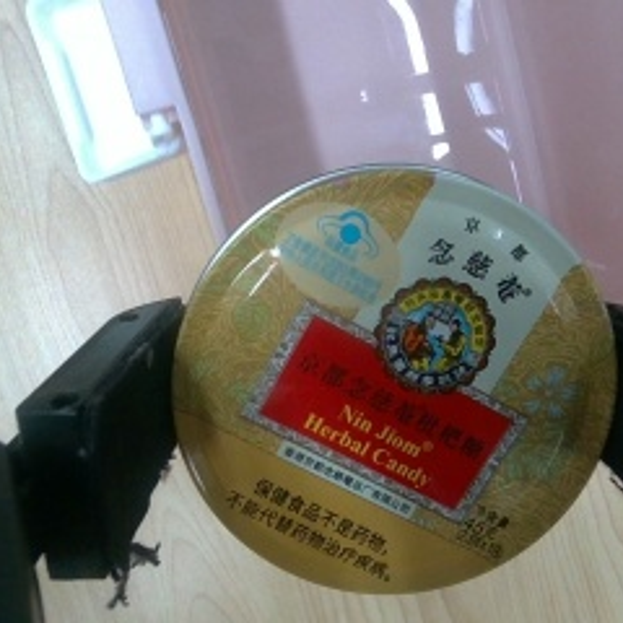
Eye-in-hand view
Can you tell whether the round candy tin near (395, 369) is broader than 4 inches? nope
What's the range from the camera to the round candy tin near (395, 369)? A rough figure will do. about 8 centimeters
